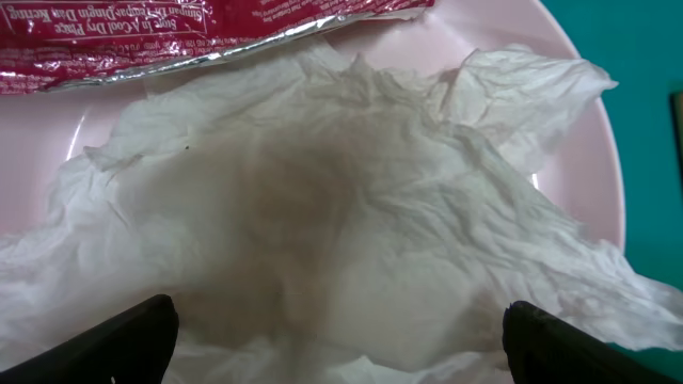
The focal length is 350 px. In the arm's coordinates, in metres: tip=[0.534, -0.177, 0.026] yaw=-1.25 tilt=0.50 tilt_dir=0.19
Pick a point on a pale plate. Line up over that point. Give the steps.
Pale plate: at (56, 123)
Where the gripper would land: (336, 303)
Offset right in the picture ≈ -0.087 m
Offset up in the picture ≈ 0.054 m
Picture right, in the arm's axes = (cos(yaw), sin(yaw)) = (cos(-1.25), sin(-1.25)) = (0.315, -0.949)
Picture up, in the arm's axes = (-sin(yaw), cos(yaw)) = (0.949, 0.315)
Move = offset right · picture right + offset up · picture up = -0.087 · (0.315, -0.949) + 0.054 · (0.949, 0.315) = (0.024, 0.100) m
Goal = tip + move = (0.534, -0.177) + (0.024, 0.100) = (0.558, -0.077) m
Length of the move = √(0.024² + 0.100²) = 0.103 m
Lined up already (within 0.02 m)? 0.103 ≥ 0.02, so no
